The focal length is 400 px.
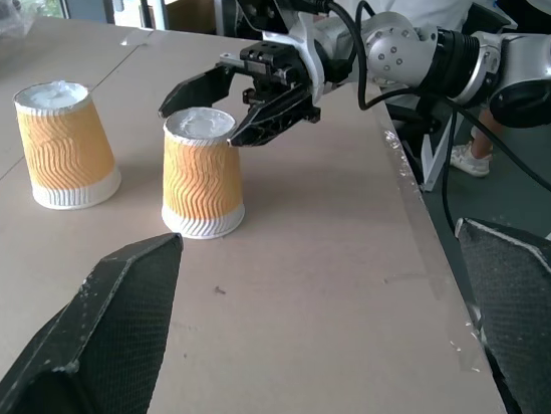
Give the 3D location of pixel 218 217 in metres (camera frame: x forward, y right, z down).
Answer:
(0.317, -0.046, 0.009)

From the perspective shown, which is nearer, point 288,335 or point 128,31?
point 288,335

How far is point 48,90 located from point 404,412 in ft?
1.147

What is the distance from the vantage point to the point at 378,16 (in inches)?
13.71

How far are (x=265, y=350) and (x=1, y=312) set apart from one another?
17.3 cm

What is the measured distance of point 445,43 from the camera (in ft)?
1.125

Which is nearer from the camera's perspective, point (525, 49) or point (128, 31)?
point (525, 49)

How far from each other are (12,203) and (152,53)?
0.376 meters

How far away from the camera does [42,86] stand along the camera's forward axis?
1.076 ft

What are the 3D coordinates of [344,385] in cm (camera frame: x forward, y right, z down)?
(23.4, 4.2, 10.8)

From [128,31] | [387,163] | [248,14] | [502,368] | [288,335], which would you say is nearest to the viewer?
[502,368]

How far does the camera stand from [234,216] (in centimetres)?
33.1

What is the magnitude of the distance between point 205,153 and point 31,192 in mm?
180

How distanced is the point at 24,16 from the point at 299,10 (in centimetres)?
55.6

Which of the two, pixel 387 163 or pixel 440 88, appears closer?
pixel 440 88

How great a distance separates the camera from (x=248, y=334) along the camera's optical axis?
10.10 inches

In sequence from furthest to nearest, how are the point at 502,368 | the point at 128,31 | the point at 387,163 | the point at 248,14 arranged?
the point at 128,31, the point at 387,163, the point at 248,14, the point at 502,368

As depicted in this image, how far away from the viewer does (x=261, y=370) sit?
0.238 metres

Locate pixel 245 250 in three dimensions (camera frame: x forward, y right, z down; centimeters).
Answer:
(31.7, -2.4, 3.5)

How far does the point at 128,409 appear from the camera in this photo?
68mm

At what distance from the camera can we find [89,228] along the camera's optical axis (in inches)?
12.66

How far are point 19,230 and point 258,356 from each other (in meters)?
0.217

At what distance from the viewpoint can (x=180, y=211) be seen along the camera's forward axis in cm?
31.2
